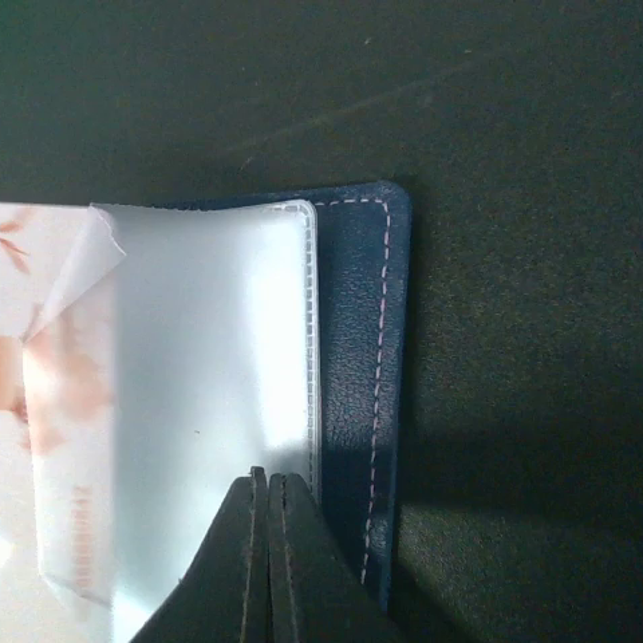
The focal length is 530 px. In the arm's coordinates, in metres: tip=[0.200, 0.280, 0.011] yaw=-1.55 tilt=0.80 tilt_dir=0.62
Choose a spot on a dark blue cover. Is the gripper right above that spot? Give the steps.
Dark blue cover: pixel (363, 220)
Where the gripper would land: (274, 503)
Offset right in the picture ≈ 0.019 m
Offset up in the picture ≈ 0.052 m
Picture right, in the arm's axes = (cos(yaw), sin(yaw)) = (cos(-1.55), sin(-1.55)) = (0.021, -1.000)
Picture up, in the arm's axes = (-sin(yaw), cos(yaw)) = (1.000, 0.021)
Move = offset right * picture right + offset up * picture up = 0.019 * (0.021, -1.000) + 0.052 * (1.000, 0.021) = (0.052, -0.018) m
Target = tip + move = (0.200, 0.280) + (0.052, -0.018) = (0.252, 0.262) m
Length of the move = sqrt(0.052^2 + (-0.018)^2) = 0.055 m
Lined up (within 0.02 m)? 0.055 >= 0.02, so no
